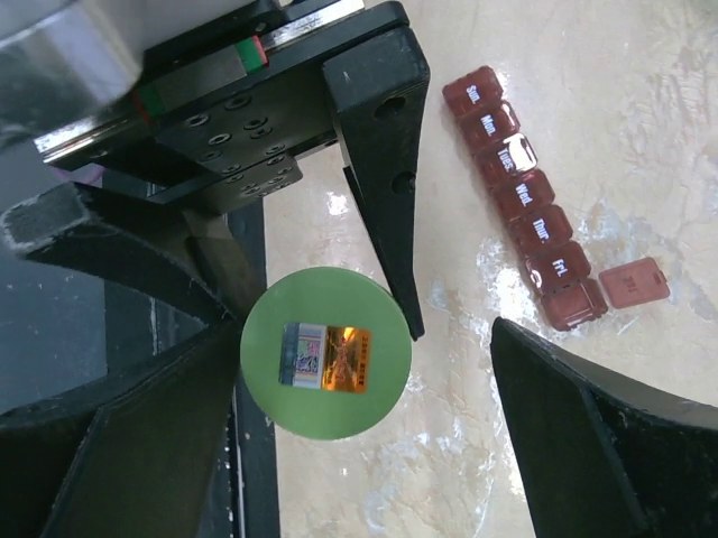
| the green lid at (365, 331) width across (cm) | 4.9 |
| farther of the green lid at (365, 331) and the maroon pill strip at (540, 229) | maroon pill strip |
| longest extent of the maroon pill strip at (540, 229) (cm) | 19.6 |
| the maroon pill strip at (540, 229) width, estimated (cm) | 4.0 |
